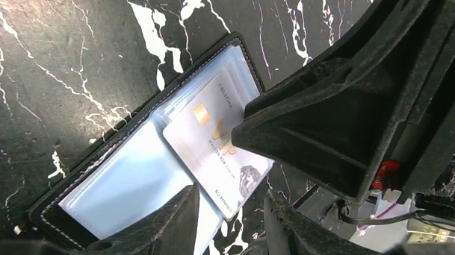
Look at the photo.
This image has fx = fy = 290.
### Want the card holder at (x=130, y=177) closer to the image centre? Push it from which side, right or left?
left

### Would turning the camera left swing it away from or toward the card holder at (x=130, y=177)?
toward

